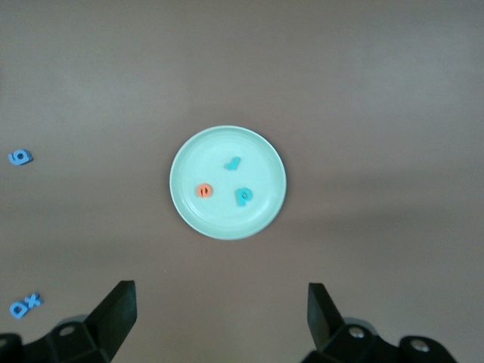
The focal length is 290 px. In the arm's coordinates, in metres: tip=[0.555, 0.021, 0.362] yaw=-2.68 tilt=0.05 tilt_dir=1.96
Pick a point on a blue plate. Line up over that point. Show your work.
Blue plate: at (228, 174)
Spot straight below the gripper: (236, 182)
Offset right in the image ≈ -0.014 m
Offset up in the image ≈ 0.016 m
Image right, in the arm's axes = (cos(yaw), sin(yaw)) = (cos(-2.68), sin(-2.68)) = (-0.895, -0.445)
Image up, in the arm's axes = (-sin(yaw), cos(yaw)) = (0.445, -0.895)
Move = offset right × image right + offset up × image up = -0.014 × (-0.895, -0.445) + 0.016 × (0.445, -0.895) = (0.020, -0.008) m
New position = tip + move = (0.555, 0.021) + (0.020, -0.008) = (0.575, 0.013) m
Distance to move = √(0.020² + (-0.008)²) = 0.022 m
Lined up already (within 0.02 m)? 0.022 ≥ 0.02, so no
